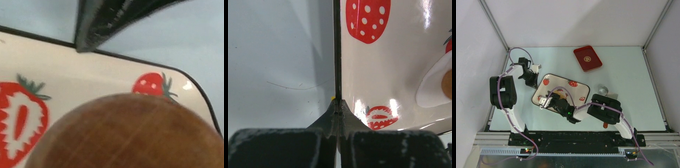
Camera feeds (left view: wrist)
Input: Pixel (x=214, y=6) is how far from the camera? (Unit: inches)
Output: 20.5 in.
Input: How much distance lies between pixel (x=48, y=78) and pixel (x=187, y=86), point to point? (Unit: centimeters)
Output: 16.3 cm.
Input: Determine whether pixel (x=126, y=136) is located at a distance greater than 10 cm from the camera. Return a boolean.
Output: False
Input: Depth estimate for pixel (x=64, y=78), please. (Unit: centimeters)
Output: 25.1 cm.
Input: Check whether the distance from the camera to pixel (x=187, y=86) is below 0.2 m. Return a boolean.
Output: False
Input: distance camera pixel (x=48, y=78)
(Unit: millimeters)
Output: 241 mm.
